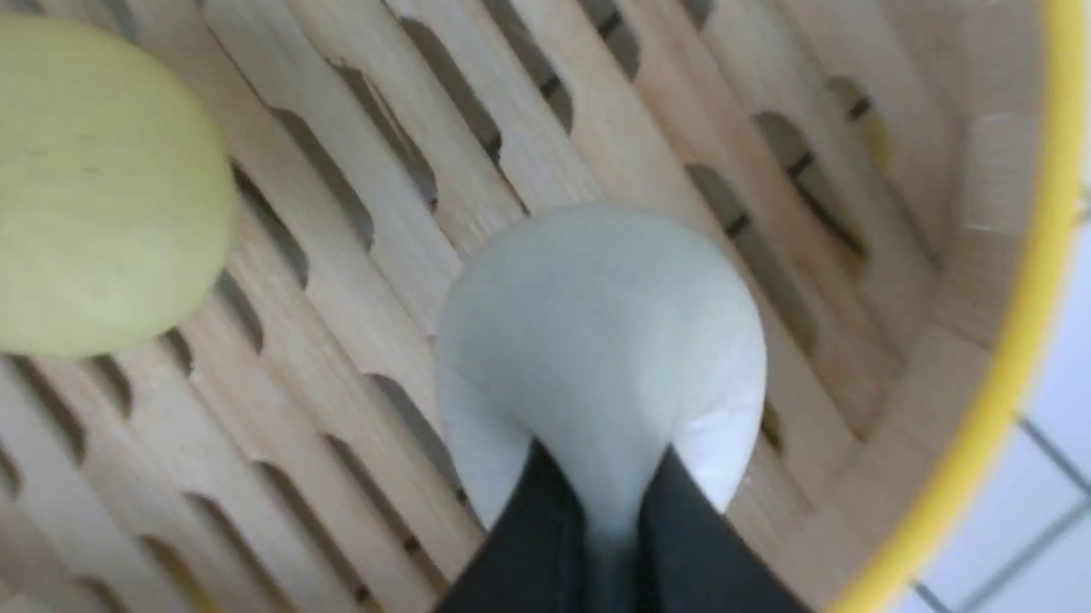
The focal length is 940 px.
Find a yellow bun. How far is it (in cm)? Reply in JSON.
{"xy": [55, 199], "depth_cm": 14.4}
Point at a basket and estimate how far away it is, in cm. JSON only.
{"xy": [759, 51], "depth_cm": 17.1}
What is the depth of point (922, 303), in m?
0.171
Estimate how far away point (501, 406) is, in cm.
11.4
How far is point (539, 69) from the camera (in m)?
0.174
